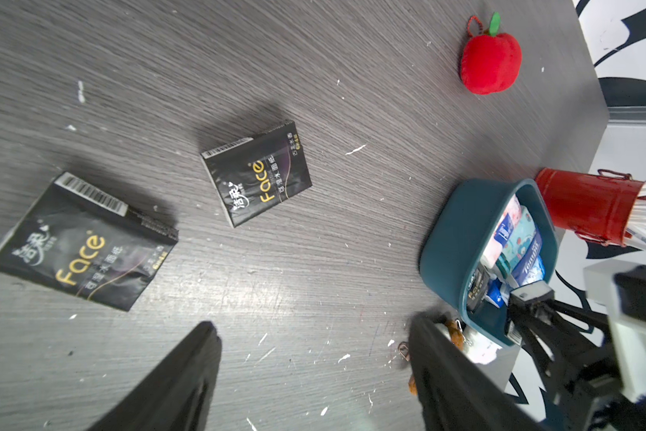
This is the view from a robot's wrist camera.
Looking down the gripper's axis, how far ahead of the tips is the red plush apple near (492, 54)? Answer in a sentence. The remaining forward travel before the fingers are even with the red plush apple near (492, 54) is 22.1 centimetres.
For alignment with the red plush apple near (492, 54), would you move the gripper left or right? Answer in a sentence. To bring the tool in line with the red plush apple near (492, 54), nudge it right.
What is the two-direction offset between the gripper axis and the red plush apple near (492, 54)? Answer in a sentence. Aligning the claw with the red plush apple near (492, 54) in the gripper's own frame takes 18.1 centimetres right and 8.4 centimetres up.
